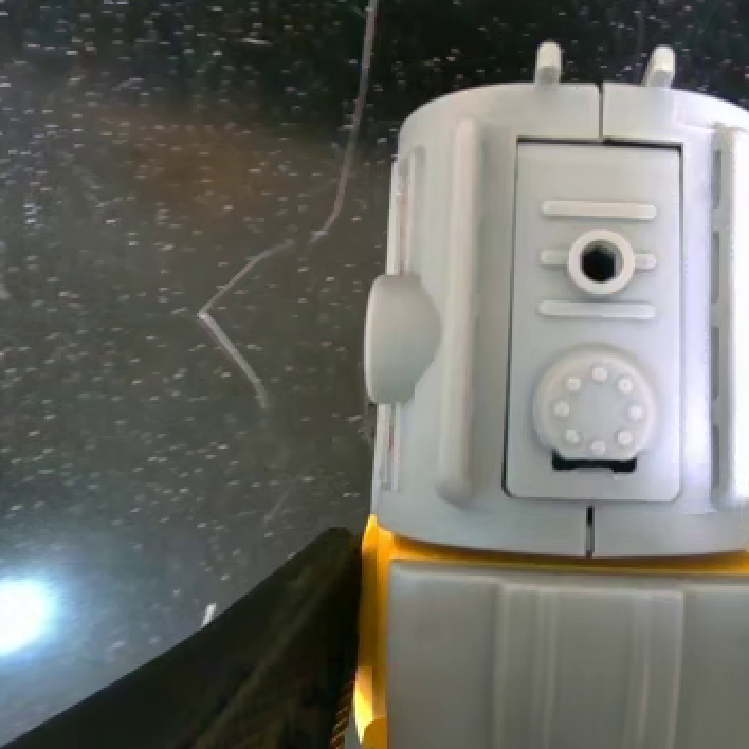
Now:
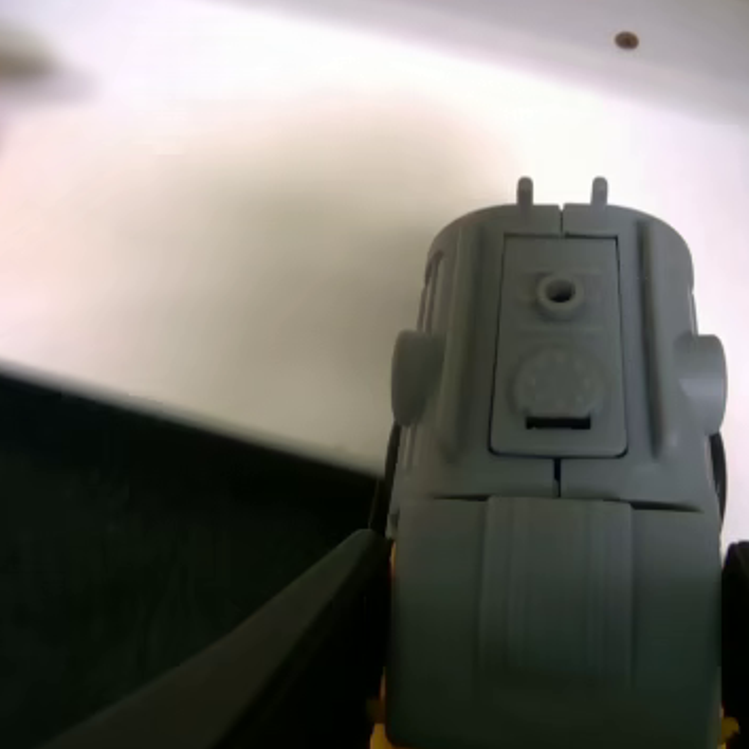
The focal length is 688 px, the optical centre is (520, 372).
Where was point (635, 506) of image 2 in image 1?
moved
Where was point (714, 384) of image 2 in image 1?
moved
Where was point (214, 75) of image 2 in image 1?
out of view
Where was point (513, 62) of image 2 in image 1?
out of view
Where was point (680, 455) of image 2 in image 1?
moved
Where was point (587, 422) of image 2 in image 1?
moved
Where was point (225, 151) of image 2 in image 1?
out of view
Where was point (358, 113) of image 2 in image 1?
out of view
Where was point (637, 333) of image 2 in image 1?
moved
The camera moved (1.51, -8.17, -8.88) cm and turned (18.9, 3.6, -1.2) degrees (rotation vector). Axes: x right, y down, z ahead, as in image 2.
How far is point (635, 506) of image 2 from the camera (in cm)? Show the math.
Same point in image 1: it moved, so can't triangulate
Depth ≈ 8.2 cm
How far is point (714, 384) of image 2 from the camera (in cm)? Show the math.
Same point in image 1: it moved, so can't triangulate
Depth ≈ 8.9 cm
